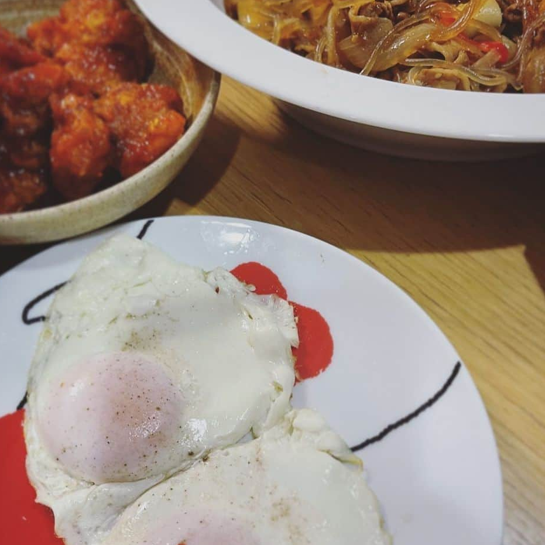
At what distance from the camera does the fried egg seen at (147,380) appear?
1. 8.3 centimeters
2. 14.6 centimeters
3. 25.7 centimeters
3
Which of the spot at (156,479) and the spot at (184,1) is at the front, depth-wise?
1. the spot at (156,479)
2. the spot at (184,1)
1
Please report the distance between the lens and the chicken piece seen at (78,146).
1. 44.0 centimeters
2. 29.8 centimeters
2
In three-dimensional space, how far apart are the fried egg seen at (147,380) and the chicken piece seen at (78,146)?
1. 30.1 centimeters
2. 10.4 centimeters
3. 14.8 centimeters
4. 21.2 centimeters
2
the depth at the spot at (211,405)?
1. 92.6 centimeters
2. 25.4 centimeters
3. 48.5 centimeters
2
